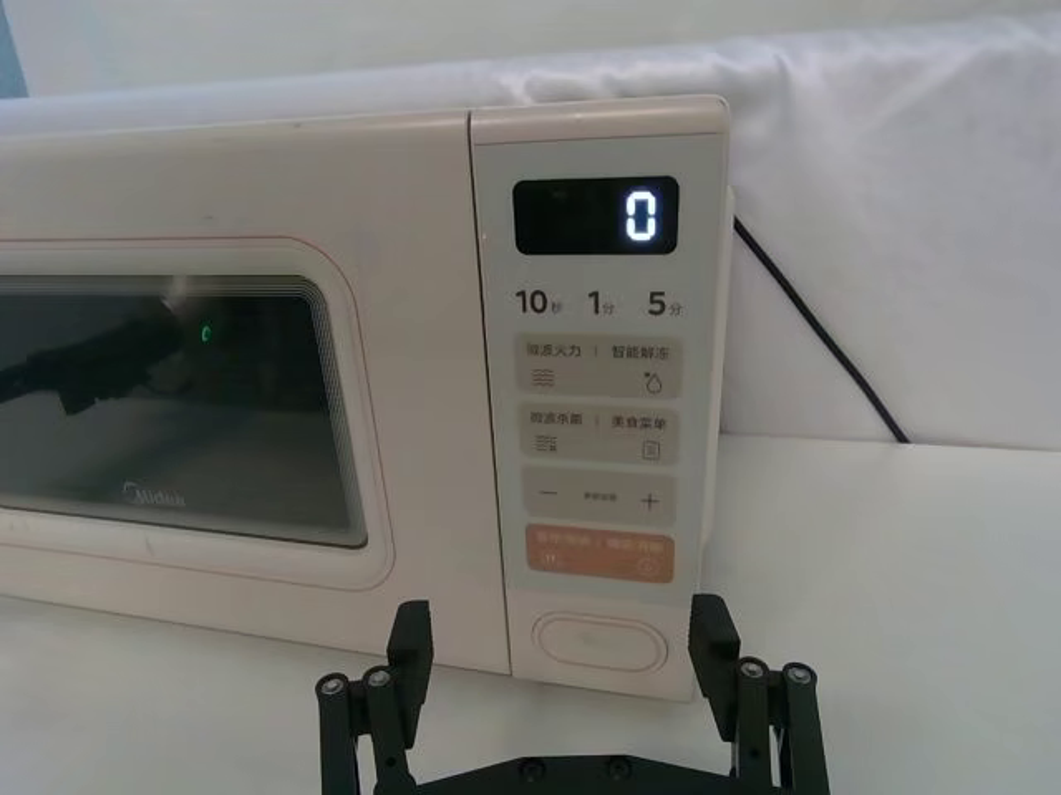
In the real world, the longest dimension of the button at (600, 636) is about six centimetres.
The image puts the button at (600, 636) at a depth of twenty-eight centimetres.
